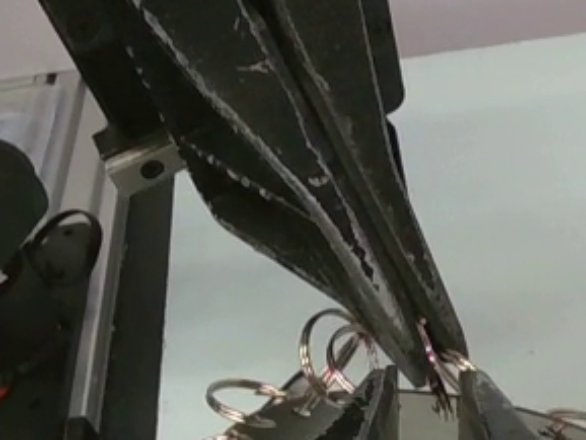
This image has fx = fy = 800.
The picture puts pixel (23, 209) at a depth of 439 millimetres.
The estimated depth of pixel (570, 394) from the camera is 411 millimetres.
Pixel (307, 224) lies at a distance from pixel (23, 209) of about 283 millimetres.
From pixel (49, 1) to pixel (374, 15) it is 74 millimetres.
